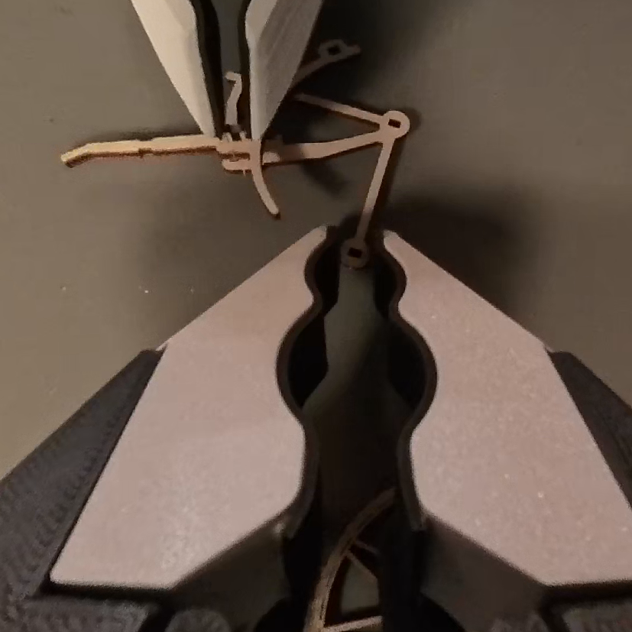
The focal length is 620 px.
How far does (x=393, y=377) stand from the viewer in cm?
11.8

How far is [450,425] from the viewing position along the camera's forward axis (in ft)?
0.27

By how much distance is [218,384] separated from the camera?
0.09 metres

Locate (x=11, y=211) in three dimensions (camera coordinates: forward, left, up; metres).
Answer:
(0.157, 0.074, 0.026)

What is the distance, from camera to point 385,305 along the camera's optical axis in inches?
5.15

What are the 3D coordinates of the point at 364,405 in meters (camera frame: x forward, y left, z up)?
(0.144, -0.012, -0.021)

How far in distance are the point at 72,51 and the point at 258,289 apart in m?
0.10

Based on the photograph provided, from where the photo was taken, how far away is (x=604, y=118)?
0.16 meters

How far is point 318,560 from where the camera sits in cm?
13.5

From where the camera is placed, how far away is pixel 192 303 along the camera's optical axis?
151 mm

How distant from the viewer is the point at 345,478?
14.0 centimetres

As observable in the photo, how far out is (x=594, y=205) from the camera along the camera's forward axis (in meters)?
0.16

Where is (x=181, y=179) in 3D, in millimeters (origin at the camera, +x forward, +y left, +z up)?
(159, 33, 35)
